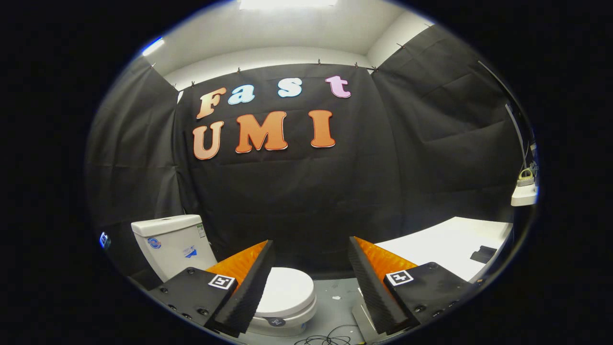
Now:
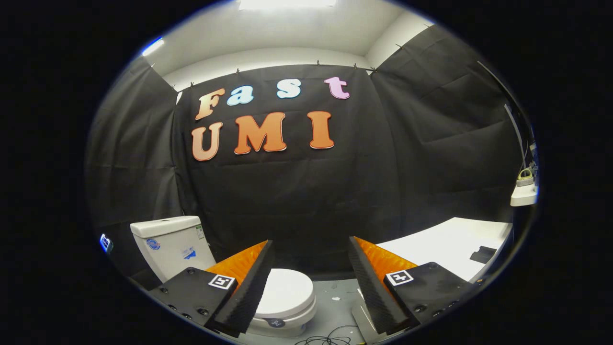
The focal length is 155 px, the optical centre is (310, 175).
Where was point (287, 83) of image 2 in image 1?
[288, 82]
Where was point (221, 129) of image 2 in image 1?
[222, 128]
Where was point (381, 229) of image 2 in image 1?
[382, 229]
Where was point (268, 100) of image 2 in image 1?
[269, 99]
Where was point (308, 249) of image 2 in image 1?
[308, 248]
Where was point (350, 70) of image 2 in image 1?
[351, 69]
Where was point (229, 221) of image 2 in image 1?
[230, 220]
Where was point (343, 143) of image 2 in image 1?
[344, 142]
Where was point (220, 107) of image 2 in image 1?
[221, 106]
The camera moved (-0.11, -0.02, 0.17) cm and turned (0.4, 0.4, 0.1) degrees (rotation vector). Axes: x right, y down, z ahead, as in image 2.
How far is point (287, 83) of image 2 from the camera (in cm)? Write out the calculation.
In image 1: (288, 82)
Lens distortion: too large to triangulate
Estimated depth ≈ 113.1 cm
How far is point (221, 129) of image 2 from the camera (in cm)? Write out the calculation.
In image 1: (222, 128)
Lens distortion: too large to triangulate
Estimated depth ≈ 107.5 cm
